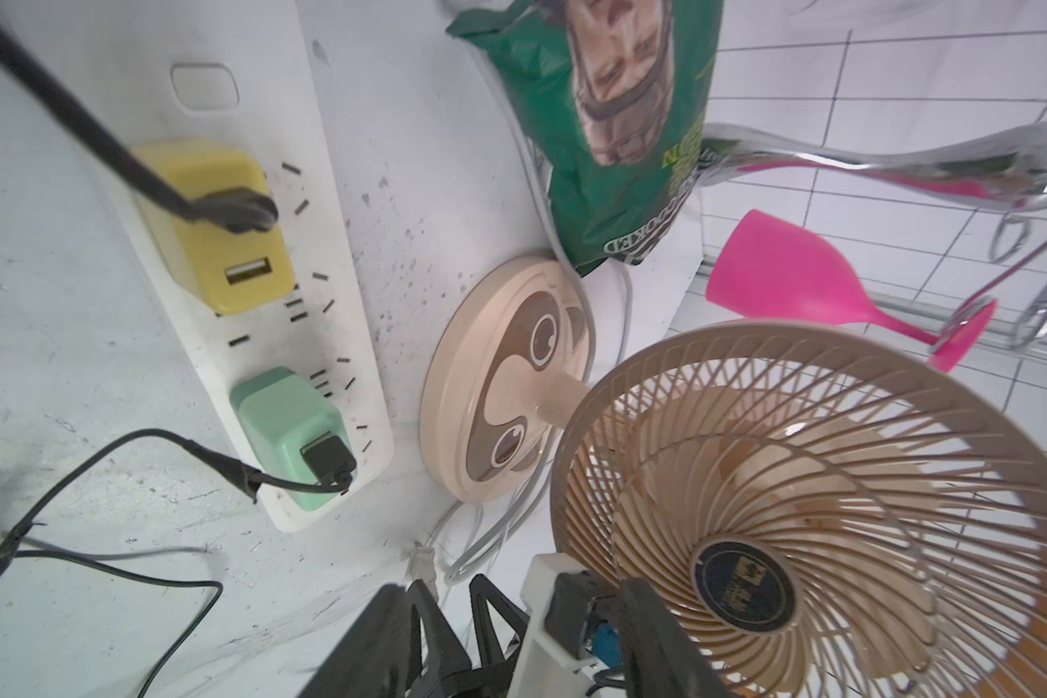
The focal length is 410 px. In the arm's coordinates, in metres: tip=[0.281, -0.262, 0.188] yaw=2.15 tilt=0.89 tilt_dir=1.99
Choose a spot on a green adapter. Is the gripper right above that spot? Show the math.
Green adapter: at (290, 436)
Going straight down, the gripper lands at: (210, 353)
Gap right in the image: about 0.003 m
Gap up in the image: about -0.017 m
Image right, in the arm's axes = (cos(yaw), sin(yaw)) = (cos(2.15), sin(2.15)) = (-0.547, 0.837)
Image up, in the arm's axes = (-sin(yaw), cos(yaw)) = (-0.837, -0.547)
Move = gap right * image right + gap up * image up = 0.003 * (-0.547, 0.837) + (-0.017) * (-0.837, -0.547) = (0.013, 0.012) m
Goal = tip + move = (0.281, -0.262) + (0.013, 0.012) = (0.294, -0.250) m
Length of the move = sqrt(0.013^2 + 0.012^2) = 0.018 m
Lined up (within 0.02 m)? 0.018 < 0.02, so yes
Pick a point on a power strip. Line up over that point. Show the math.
Power strip: at (268, 113)
Going straight down, the gripper lands at: (210, 353)
Gap right in the image: about 0.053 m
Gap up in the image: about 0.083 m
Image right, in the arm's axes = (cos(yaw), sin(yaw)) = (cos(2.15), sin(2.15)) = (-0.547, 0.837)
Image up, in the arm's axes = (-sin(yaw), cos(yaw)) = (-0.837, -0.547)
Move = gap right * image right + gap up * image up = 0.053 * (-0.547, 0.837) + 0.083 * (-0.837, -0.547) = (-0.098, -0.001) m
Goal = tip + move = (0.281, -0.262) + (-0.098, -0.001) = (0.183, -0.263) m
Length of the move = sqrt((-0.098)^2 + (-0.001)^2) = 0.098 m
Already lined up (within 0.02 m)? 0.098 >= 0.02, so no
